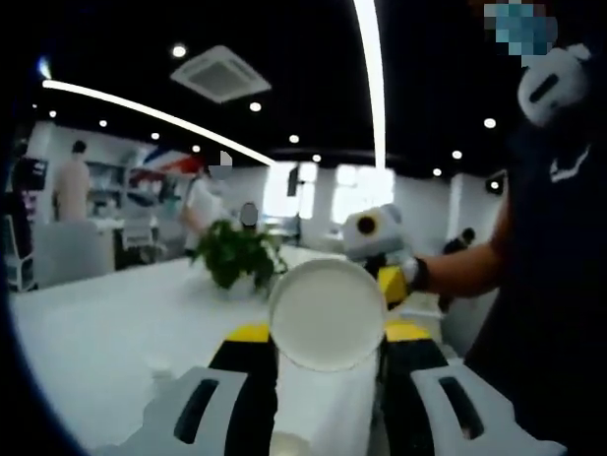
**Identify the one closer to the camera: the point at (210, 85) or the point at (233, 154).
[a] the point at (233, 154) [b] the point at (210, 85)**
[b]

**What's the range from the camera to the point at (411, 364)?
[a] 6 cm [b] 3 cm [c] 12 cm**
[a]

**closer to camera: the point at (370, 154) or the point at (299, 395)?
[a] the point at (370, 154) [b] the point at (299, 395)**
[b]

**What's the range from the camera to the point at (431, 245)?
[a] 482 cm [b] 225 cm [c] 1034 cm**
[a]

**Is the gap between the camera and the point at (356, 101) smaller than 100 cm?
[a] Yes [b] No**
[b]

